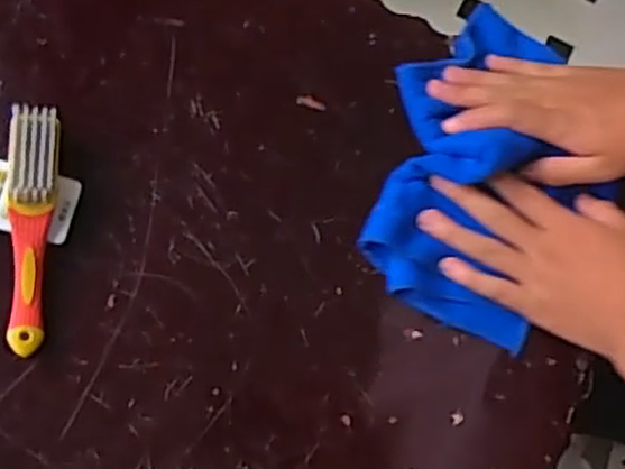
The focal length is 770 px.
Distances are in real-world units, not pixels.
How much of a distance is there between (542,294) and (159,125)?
296 mm

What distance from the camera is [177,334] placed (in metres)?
0.523

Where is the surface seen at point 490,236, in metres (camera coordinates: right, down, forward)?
(0.125, 0.001, 0.545)

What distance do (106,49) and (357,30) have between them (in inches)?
7.58

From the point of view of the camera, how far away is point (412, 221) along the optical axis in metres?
0.552

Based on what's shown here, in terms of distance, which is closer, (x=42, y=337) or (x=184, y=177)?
(x=42, y=337)

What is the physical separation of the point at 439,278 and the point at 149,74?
0.261 meters

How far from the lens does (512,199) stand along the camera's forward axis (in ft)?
1.810

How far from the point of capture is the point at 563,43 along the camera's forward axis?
57.12 inches

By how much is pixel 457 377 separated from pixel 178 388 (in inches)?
7.55

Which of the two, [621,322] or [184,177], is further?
[184,177]

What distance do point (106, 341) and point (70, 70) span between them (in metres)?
0.206

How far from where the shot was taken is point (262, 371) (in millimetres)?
524

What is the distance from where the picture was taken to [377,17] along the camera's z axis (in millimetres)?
597

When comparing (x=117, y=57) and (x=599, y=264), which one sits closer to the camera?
(x=599, y=264)

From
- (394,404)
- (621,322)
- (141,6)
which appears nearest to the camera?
(621,322)

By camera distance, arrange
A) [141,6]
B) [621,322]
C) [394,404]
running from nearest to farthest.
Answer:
[621,322] < [394,404] < [141,6]

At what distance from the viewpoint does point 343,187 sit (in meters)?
0.561

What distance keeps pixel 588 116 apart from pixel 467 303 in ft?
0.501

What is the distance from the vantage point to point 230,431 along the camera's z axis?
511mm

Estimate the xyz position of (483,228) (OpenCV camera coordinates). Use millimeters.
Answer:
(120, -4, 547)

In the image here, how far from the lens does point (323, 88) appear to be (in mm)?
581

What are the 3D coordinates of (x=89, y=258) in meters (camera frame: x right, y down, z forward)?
(-0.156, 0.017, 0.530)
